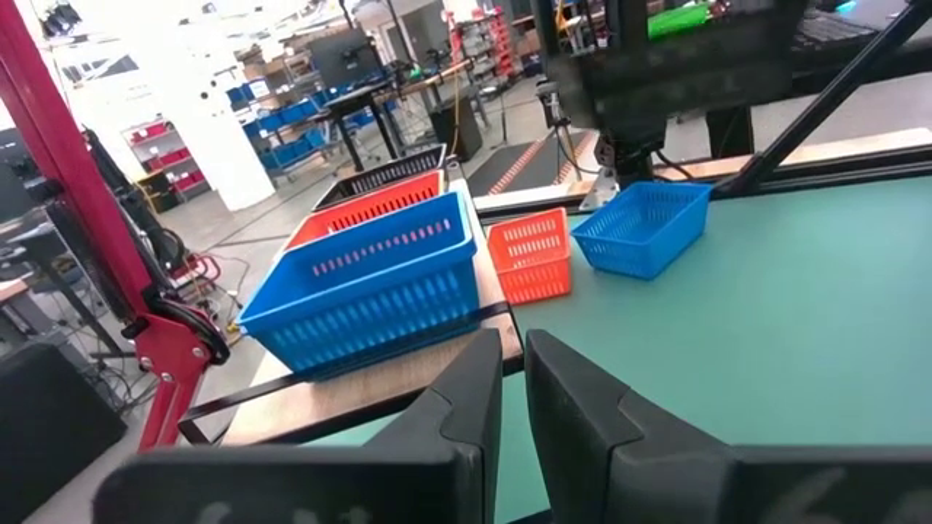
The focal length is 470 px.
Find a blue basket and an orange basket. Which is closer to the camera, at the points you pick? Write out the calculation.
Blue basket: at (635, 246), depth ≈ 51.9 cm
Orange basket: at (529, 240), depth ≈ 67.1 cm
Comparison: 51.9 < 67.1
Closer to the camera: blue basket
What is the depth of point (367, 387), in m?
0.278
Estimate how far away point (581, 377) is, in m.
0.079
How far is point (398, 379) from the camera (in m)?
0.275
